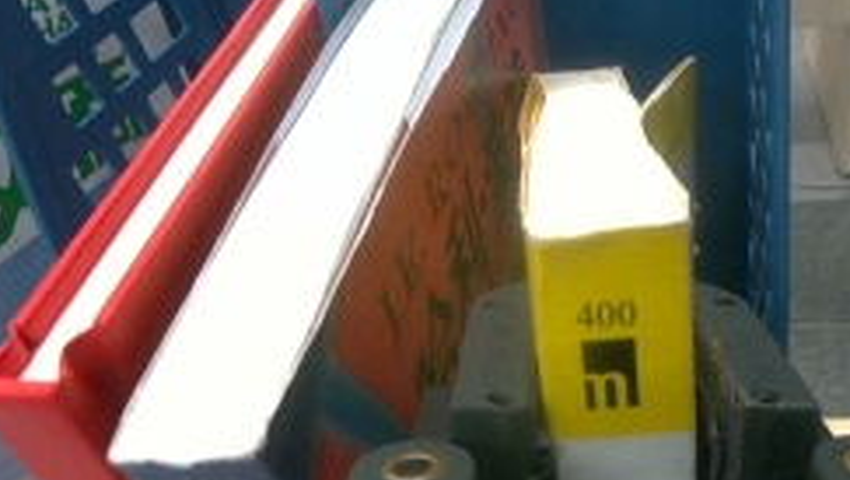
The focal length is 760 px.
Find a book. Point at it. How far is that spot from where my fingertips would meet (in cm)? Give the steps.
Where the fingertips would meet: at (594, 337), depth ≈ 11.2 cm
Book: at (610, 366), depth ≈ 7.7 cm
Forward = object depth - fingertip depth = 7.7 - 11.2 = -3.5 cm
Right of the fingertips ≈ -0.1 cm
Down from the fingertips ≈ 0.1 cm
Distance = sqrt(forward^2 + right^2 + down^2) = sqrt((-3.5)^2 + (-0.1)^2 + 0.1^2) = 3.5 cm
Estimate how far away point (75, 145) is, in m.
0.185
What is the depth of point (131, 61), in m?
0.204
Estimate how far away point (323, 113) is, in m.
0.119
